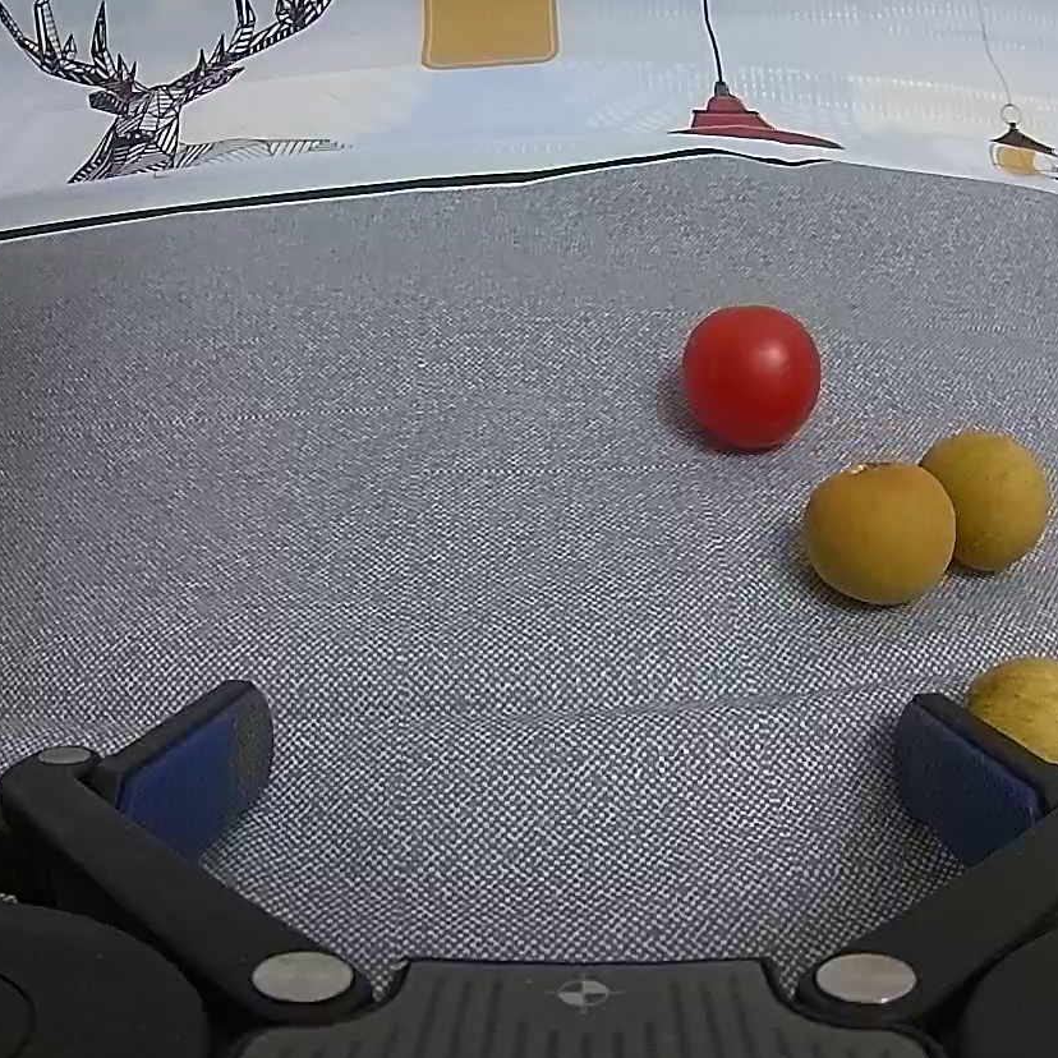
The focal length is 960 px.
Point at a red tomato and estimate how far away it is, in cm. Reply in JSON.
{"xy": [750, 377], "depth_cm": 19.6}
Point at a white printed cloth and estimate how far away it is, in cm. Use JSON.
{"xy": [596, 4], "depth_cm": 38.9}
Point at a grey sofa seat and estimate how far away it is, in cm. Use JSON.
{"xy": [405, 516], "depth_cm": 18.4}
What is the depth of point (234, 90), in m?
0.38
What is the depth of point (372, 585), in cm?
17.0
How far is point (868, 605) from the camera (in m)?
0.17
